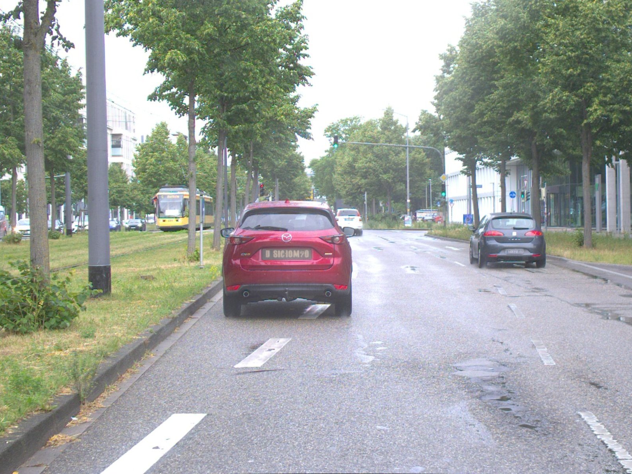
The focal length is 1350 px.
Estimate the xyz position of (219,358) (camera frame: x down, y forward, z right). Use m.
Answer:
(1.26, 14.13, -1.01)

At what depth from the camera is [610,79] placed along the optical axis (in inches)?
1770

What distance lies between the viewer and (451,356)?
1407cm

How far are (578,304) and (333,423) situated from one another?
42.1ft

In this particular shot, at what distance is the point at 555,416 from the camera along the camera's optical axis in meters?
10.0

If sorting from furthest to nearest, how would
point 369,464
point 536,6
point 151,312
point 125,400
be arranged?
point 536,6 → point 151,312 → point 125,400 → point 369,464

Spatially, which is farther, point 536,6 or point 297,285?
point 536,6

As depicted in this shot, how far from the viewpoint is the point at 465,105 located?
222 feet

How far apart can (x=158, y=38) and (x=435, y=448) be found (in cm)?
2506

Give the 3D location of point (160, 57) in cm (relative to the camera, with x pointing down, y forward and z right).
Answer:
(-461, 3489, -400)

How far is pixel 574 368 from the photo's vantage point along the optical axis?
1294 cm

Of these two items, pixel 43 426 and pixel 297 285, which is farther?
pixel 297 285

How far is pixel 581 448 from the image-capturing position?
856cm

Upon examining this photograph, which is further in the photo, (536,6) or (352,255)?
(536,6)

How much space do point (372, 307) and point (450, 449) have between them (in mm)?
12468

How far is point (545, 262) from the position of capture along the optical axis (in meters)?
34.7

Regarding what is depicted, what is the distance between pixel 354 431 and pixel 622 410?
7.44 feet

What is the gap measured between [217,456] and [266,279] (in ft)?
32.0

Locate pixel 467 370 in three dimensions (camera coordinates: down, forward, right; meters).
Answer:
(1.26, 12.85, 1.44)

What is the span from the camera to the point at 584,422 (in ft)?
31.7

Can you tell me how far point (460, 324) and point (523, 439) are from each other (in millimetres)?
9145

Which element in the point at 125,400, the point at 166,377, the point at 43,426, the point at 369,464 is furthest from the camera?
the point at 166,377

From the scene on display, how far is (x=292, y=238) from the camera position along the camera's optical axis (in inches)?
713
